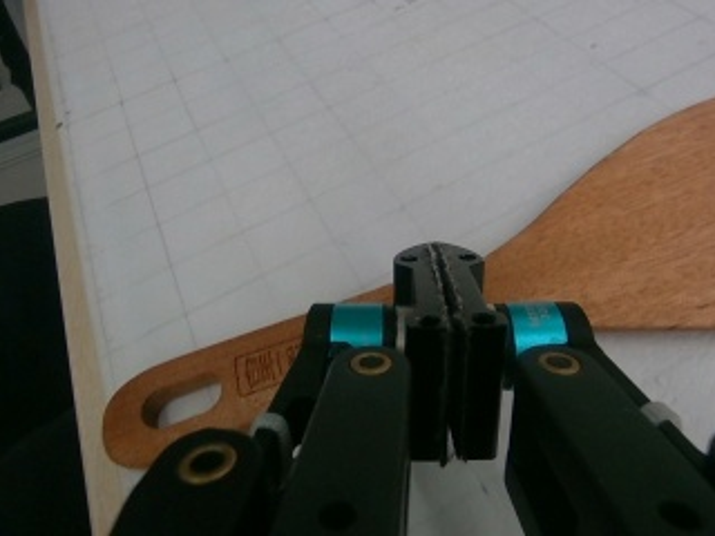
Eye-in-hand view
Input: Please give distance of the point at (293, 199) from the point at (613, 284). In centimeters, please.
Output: 9.9 cm.
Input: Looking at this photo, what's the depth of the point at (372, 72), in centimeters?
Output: 19.3 cm.
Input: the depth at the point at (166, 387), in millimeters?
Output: 128 mm.
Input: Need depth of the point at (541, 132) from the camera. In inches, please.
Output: 6.3 in.
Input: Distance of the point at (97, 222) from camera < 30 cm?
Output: Yes.
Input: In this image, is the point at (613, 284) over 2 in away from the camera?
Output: Yes.
